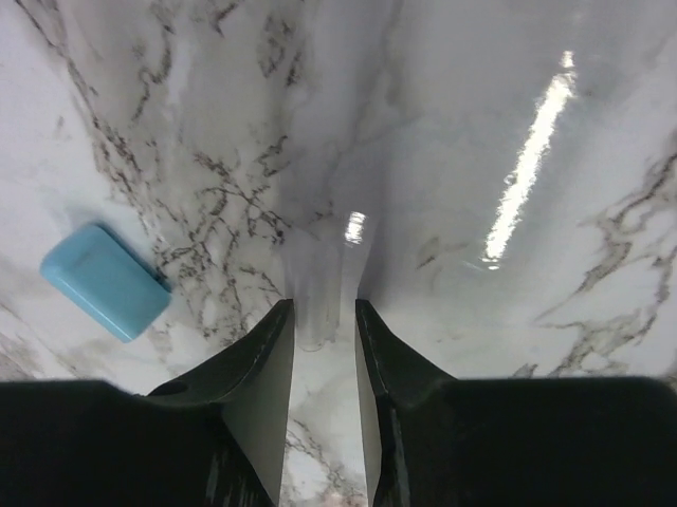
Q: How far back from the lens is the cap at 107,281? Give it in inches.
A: about 5.6 in
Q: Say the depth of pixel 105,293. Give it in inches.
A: about 5.6 in
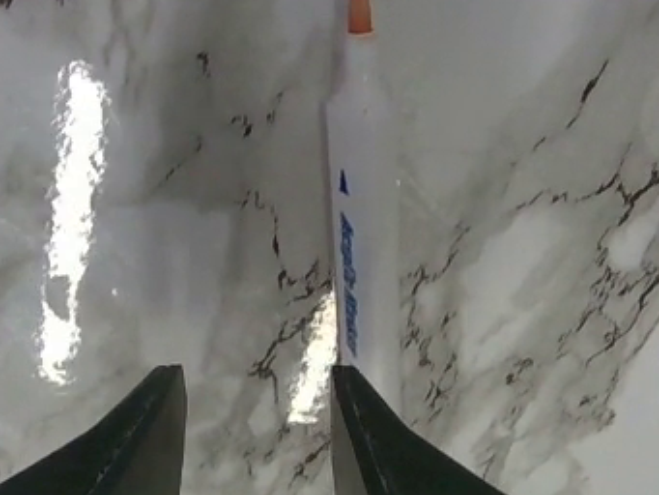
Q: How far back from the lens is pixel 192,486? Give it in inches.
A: about 7.3 in
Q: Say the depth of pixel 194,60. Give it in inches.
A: about 5.4 in
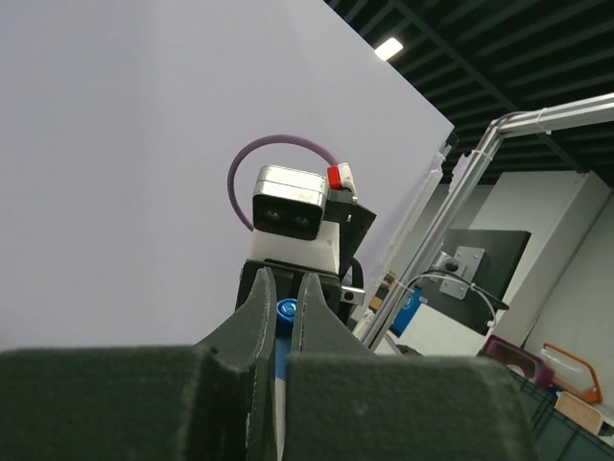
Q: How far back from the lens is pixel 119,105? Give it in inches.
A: about 26.3 in
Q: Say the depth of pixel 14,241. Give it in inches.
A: about 26.3 in
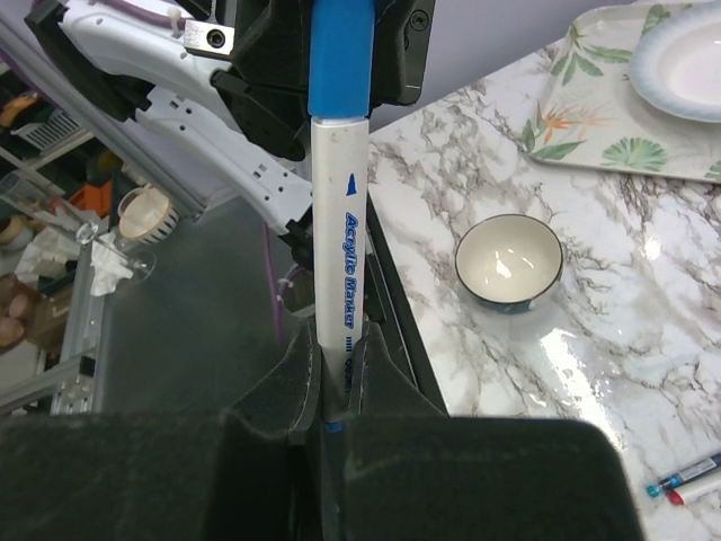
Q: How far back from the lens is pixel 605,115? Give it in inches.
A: about 23.2 in
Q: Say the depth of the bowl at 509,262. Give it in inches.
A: about 20.8 in
